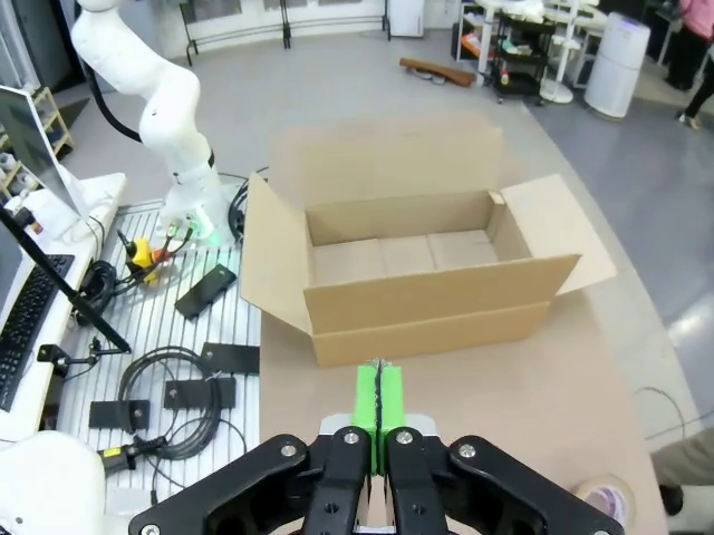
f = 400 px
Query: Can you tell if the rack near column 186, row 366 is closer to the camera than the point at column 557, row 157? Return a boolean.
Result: true
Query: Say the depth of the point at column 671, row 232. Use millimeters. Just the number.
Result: 1944
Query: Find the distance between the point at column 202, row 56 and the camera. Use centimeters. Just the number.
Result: 349.4
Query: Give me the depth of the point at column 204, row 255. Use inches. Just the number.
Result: 37.3
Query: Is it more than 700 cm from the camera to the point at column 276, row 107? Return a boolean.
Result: false
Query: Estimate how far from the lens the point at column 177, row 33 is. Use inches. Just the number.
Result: 128.7
